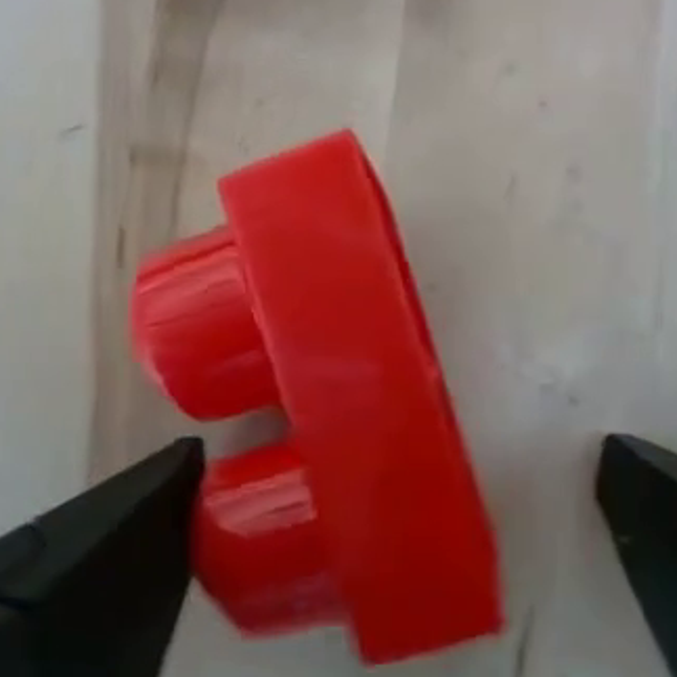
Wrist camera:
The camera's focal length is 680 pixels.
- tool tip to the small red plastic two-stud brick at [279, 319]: 0.043 metres
